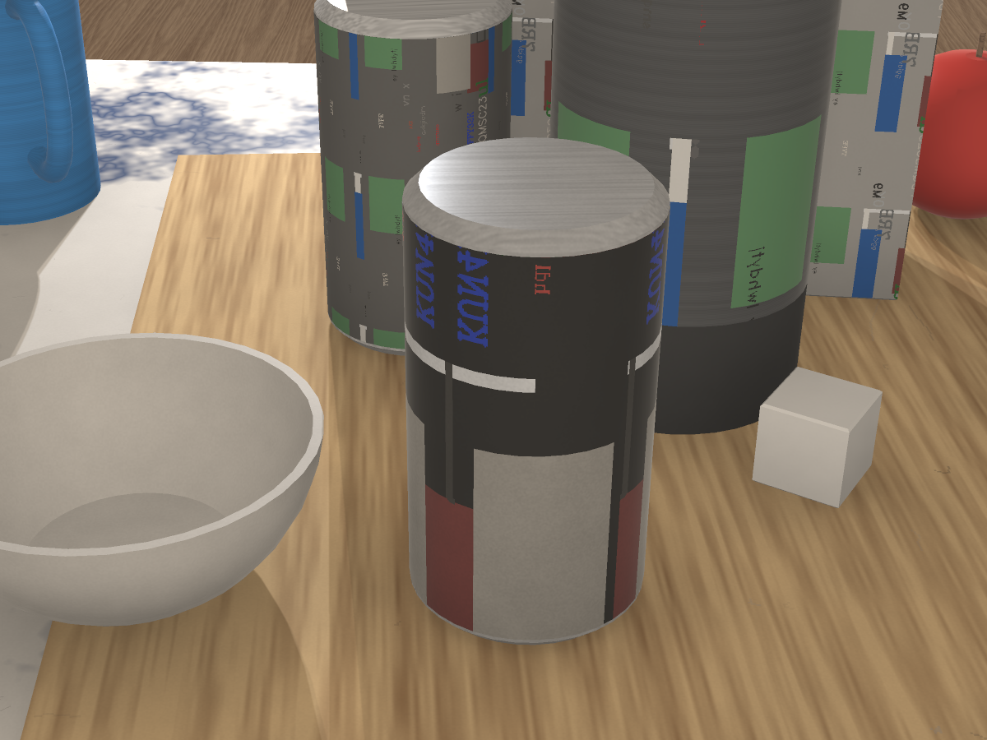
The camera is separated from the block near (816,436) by 47.4 centimetres.
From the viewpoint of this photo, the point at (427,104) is 51.1 centimetres away.
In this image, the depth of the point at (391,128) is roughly 51.5 centimetres.
